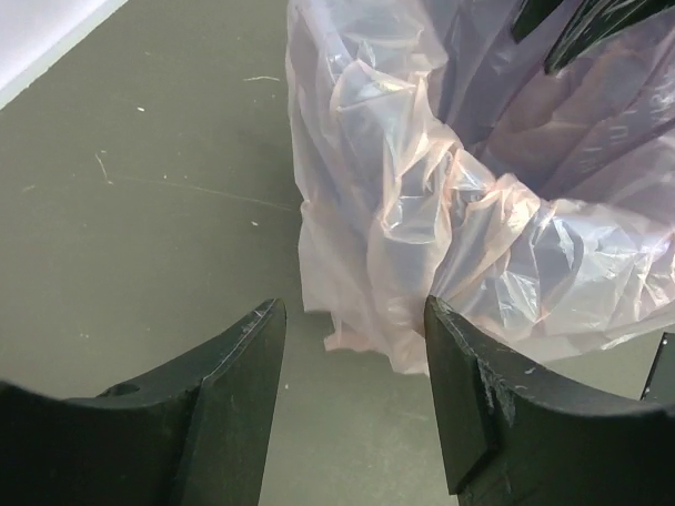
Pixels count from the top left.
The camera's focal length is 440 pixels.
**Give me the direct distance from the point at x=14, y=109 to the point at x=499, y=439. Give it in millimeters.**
572

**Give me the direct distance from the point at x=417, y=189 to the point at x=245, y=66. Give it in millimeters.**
421

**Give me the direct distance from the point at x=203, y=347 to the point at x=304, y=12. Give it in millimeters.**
168

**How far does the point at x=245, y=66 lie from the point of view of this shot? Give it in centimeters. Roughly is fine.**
50

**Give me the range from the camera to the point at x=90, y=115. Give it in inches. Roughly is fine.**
18

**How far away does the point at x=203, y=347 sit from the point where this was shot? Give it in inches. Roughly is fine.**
4

